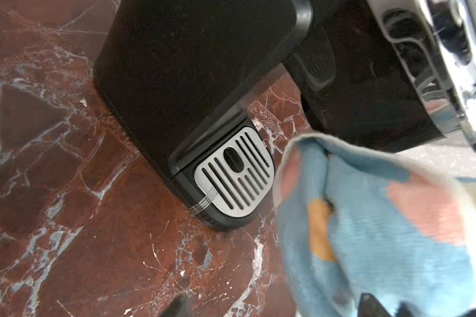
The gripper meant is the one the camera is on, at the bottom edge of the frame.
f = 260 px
To bring the jaws onto the black coffee machine @ (349, 4) vertically in the wrist view, the gripper should travel 9.4 centimetres up.
With the gripper as reference, the black coffee machine @ (349, 4) sits to the right.
Along the tool axis, the black coffee machine @ (349, 4) sits beyond the tool tip by 7.2 centimetres.
